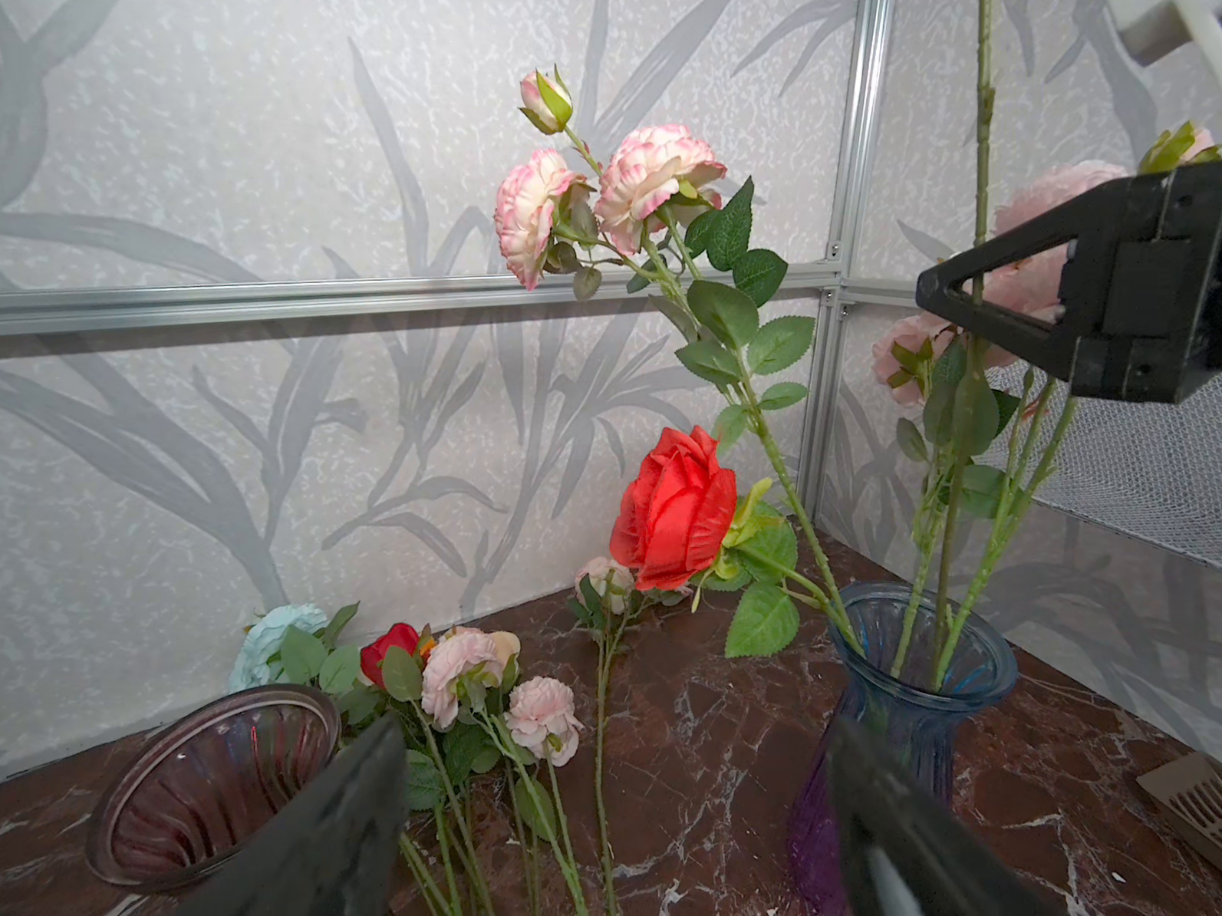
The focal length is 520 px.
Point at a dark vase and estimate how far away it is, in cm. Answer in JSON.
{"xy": [911, 713], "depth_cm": 29.0}
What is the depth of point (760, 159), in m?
0.701
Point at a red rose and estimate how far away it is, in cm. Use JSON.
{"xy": [676, 515], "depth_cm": 24.9}
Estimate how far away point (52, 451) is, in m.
0.457
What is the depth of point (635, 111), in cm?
60.7
